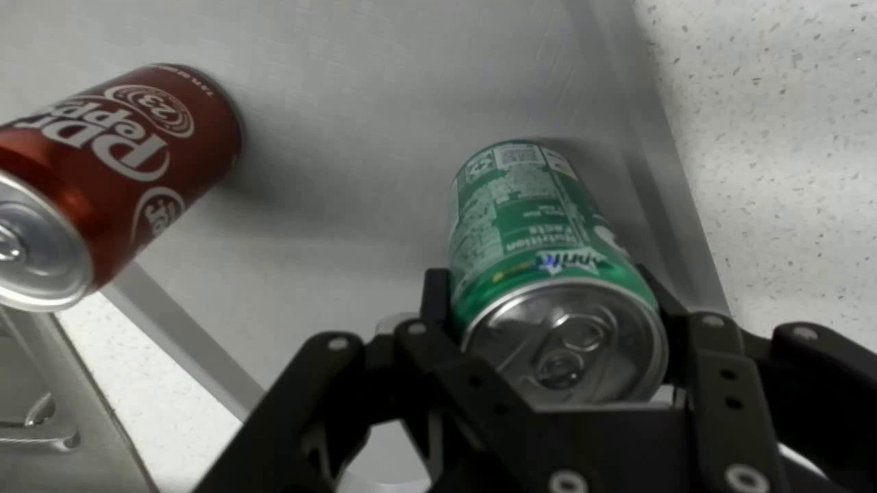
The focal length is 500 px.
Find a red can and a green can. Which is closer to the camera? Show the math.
Red can: pixel (129, 150), depth ≈ 16.9 cm
Green can: pixel (531, 211), depth ≈ 14.9 cm
Compare the depths: 14.9 < 16.9
Closer: green can
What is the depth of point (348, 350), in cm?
11.3
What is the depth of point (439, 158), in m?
0.23
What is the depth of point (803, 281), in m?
0.25
